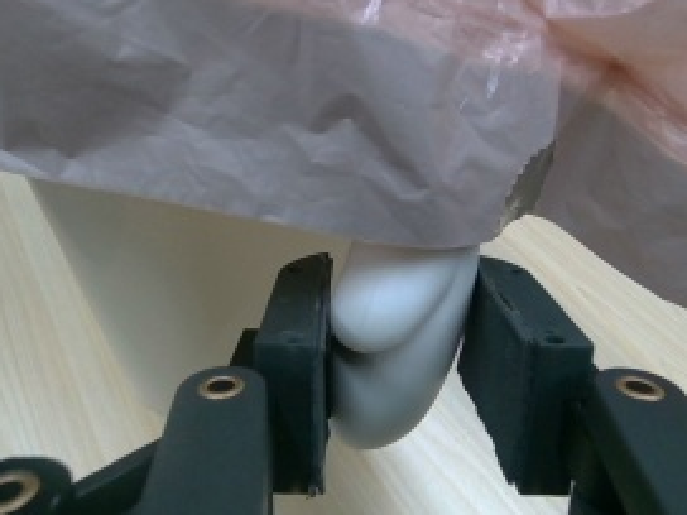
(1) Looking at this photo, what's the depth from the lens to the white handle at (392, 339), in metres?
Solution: About 0.082 m.
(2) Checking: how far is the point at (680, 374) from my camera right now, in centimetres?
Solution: About 35.2 cm.
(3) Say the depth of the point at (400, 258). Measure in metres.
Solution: About 0.082 m.
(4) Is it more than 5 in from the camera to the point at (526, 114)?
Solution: No.
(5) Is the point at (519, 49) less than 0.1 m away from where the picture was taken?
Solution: Yes.
